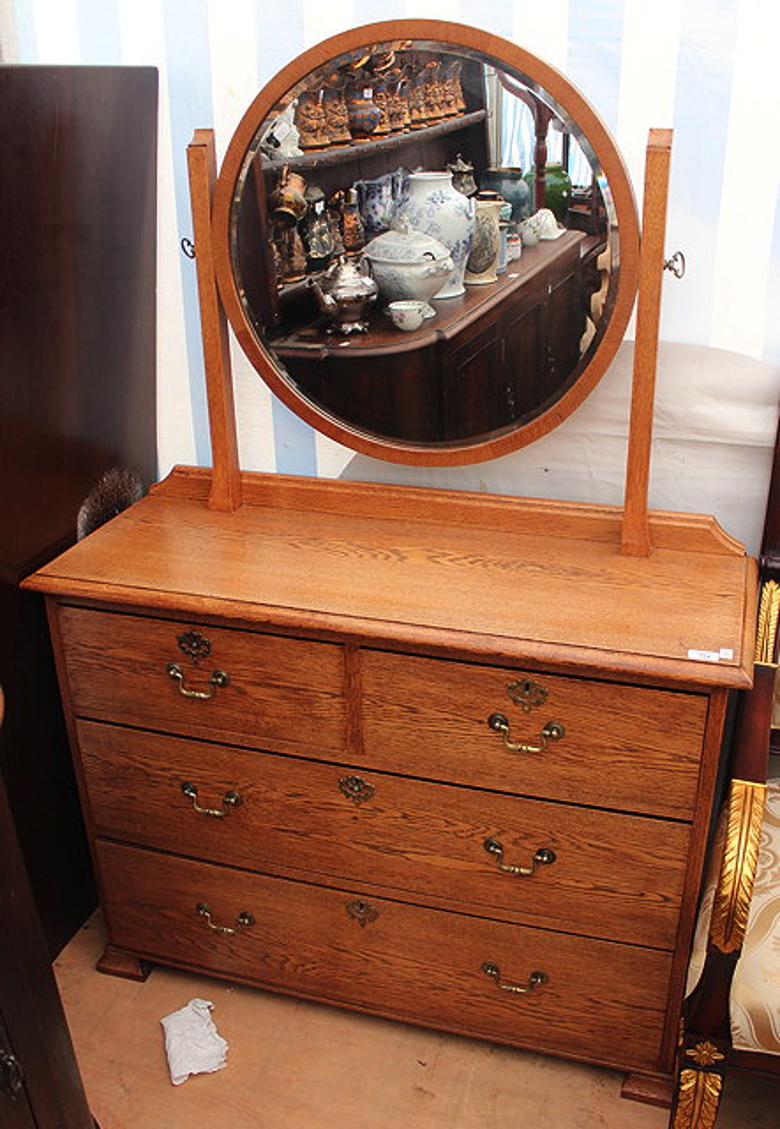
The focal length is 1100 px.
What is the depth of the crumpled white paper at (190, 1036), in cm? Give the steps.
Opposite edges: (189, 1001), (214, 1073)
True size: about 13.7 cm
Apparent size = sqrt((214 - 189)^2 + (1073 - 1001)^2) = 76 px
Depth = focal length * true size / apparent size = 1100 * 13.7 / 76 = 198.3 cm
